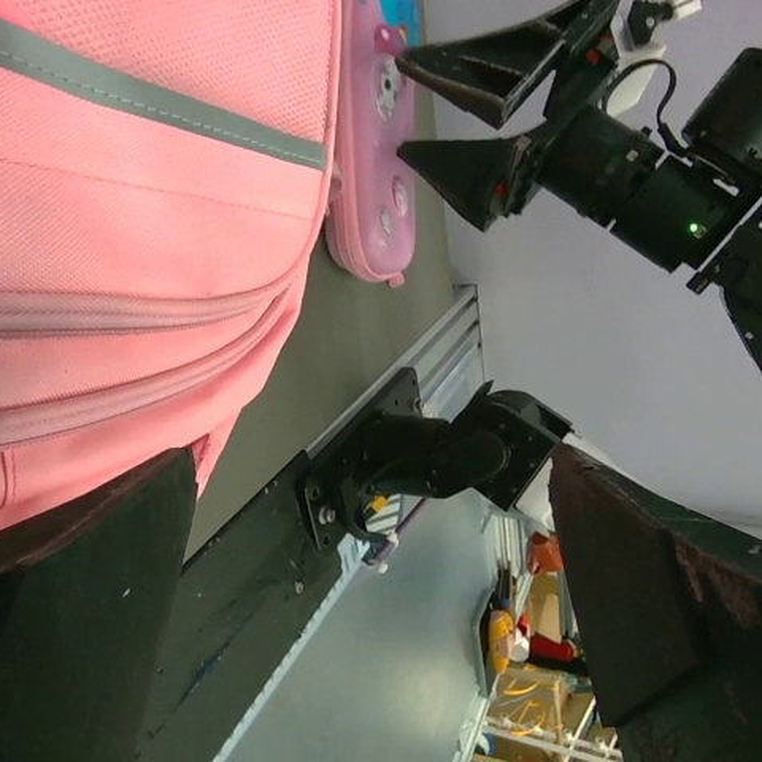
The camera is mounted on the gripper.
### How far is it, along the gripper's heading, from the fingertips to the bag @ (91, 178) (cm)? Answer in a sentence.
To be level with the bag @ (91, 178), the gripper must still advance 5.2 centimeters.

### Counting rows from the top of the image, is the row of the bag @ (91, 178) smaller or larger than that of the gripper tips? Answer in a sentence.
The row number is smaller for the bag @ (91, 178).

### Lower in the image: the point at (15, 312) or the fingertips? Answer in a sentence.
The fingertips are lower in the image.

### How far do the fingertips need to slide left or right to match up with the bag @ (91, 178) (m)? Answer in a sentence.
Centering the tool tip on the bag @ (91, 178) calls for a sideways translation of 0.068 meters left.

